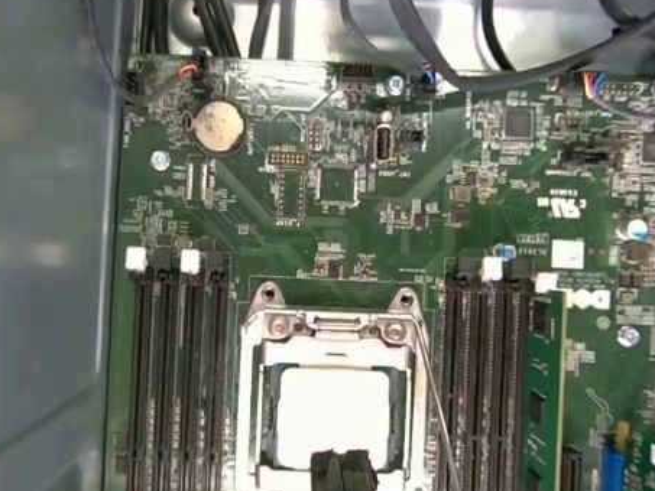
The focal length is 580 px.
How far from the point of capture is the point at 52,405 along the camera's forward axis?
7.10 inches

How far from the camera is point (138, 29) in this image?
245 millimetres

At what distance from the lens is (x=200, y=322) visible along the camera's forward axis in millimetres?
228

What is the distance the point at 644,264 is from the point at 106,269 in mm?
218

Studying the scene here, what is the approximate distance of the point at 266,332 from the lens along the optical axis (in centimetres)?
22.5

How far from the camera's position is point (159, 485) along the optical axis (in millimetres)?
226

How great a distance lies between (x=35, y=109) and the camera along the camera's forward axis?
15.9cm

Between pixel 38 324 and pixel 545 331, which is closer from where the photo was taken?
pixel 38 324

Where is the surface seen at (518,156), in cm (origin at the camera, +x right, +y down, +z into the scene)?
(7.9, -3.7, 23.9)

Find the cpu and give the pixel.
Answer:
[336,412]

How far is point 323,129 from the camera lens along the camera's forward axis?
23.5cm

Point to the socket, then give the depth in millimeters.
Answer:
(266, 322), 226 millimeters

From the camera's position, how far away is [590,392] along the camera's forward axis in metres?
0.24

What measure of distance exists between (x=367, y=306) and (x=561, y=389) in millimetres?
77

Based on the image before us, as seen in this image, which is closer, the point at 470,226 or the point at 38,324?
the point at 38,324

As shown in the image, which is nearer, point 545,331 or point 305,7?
point 545,331

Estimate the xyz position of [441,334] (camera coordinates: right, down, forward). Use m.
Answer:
(0.046, 0.036, 0.234)

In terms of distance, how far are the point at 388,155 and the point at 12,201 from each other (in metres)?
0.13

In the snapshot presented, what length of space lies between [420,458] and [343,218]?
0.333 ft
